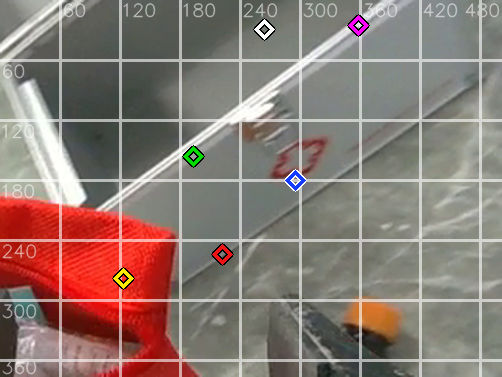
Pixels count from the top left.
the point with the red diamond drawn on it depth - 0.507 m
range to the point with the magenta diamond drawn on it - 0.398 m
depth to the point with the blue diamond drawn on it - 0.479 m
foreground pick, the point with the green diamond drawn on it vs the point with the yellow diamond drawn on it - the point with the yellow diamond drawn on it
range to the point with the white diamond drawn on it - 0.572 m
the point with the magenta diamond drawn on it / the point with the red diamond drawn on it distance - 0.183 m
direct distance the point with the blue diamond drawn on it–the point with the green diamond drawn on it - 0.090 m
